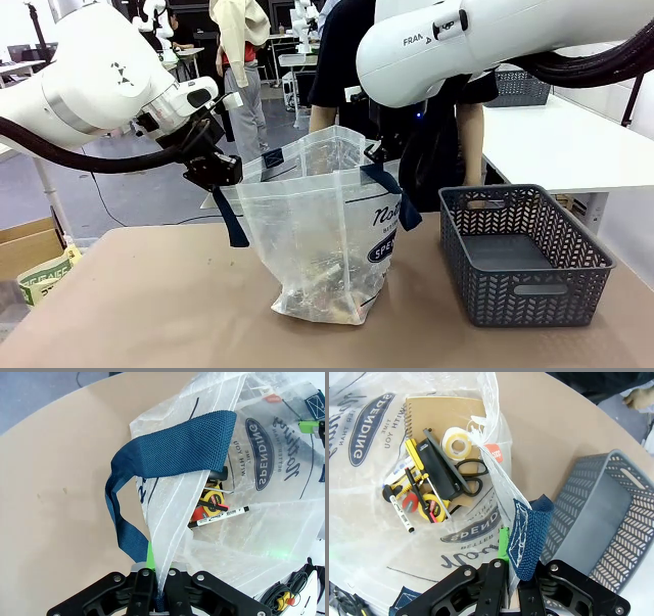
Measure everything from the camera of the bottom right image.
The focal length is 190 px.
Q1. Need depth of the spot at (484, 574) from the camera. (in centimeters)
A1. Close to 9.6cm.

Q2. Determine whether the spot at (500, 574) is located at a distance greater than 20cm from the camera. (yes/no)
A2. no

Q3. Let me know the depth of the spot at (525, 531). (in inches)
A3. I'd estimate 3.2in.

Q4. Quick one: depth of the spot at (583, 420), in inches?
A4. Close to 10.7in.

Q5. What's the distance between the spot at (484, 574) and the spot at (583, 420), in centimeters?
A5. Close to 29.9cm.

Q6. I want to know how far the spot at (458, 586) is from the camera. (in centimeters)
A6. I'd say 8.4cm.

